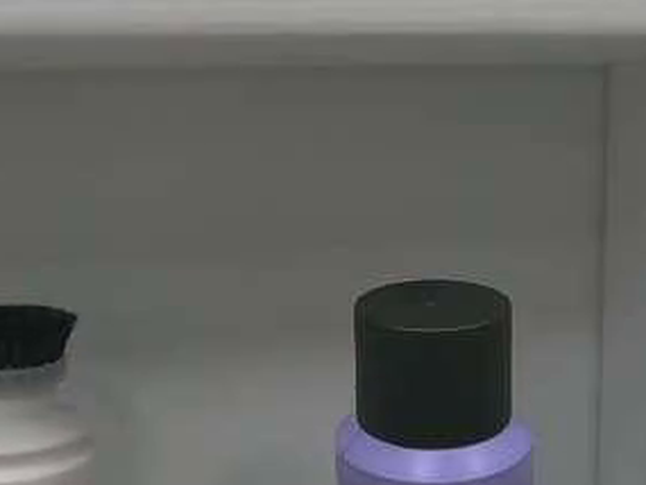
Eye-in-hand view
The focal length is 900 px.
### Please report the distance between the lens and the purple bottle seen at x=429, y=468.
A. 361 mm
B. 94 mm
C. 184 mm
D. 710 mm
C

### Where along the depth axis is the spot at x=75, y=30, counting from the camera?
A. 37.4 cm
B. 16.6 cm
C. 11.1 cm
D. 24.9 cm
B

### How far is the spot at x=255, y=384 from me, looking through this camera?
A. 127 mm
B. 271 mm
B

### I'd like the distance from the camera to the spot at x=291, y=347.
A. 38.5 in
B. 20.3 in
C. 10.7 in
C

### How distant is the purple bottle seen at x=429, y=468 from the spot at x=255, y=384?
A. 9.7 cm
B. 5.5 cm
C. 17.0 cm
A

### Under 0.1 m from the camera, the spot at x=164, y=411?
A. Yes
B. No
B

